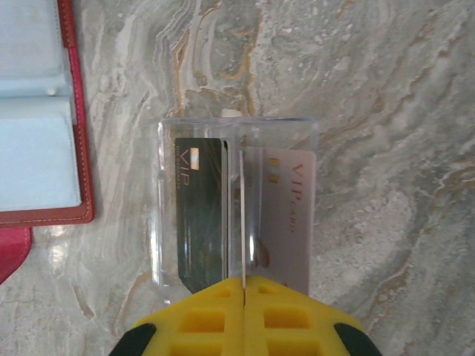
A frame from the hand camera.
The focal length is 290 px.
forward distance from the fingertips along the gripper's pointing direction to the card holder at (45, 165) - 8 cm
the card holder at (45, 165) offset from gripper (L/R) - left by 11 cm
